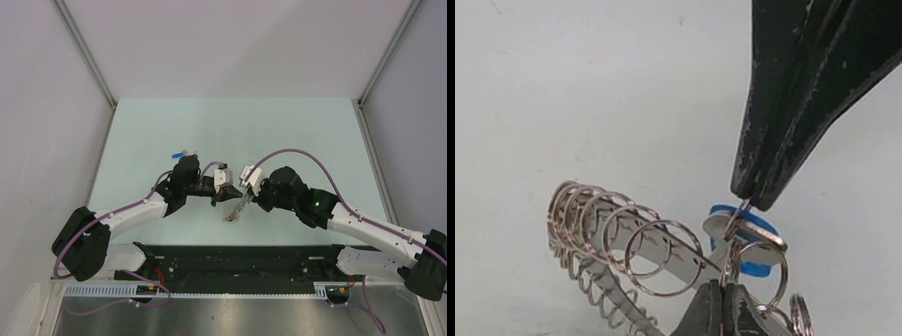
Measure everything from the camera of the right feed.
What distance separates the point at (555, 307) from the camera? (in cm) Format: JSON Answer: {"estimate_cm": 30.9}
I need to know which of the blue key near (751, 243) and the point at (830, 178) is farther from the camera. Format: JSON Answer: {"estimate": "point at (830, 178)"}
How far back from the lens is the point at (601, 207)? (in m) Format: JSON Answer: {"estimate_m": 0.180}
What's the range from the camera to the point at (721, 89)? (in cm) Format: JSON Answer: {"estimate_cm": 37.5}
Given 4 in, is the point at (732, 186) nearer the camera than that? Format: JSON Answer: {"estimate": false}
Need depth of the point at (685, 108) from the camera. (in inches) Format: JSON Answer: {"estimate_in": 14.6}
